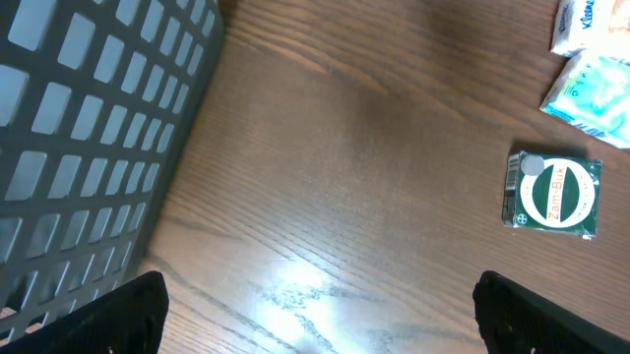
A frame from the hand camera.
Prompt: Ignoring left-right and up-down, how far ahead of the fingers along the tool axis is the green round-label Zam-Buk box seen at column 552, row 182?
Response: 15.9 cm

Prompt: remaining TCP advance to the teal packet seen at column 587, row 99?
Response: 18.5 cm

Prompt: Lining up with the teal packet seen at column 587, row 99 — what's the left/right and up/down move for the gripper?
Response: 21.7 cm to the right, then 1.7 cm up

Prompt: What's the left-right separation from the fingertips to the green round-label Zam-Buk box seen at column 552, row 182?
Response: 19.1 cm to the right

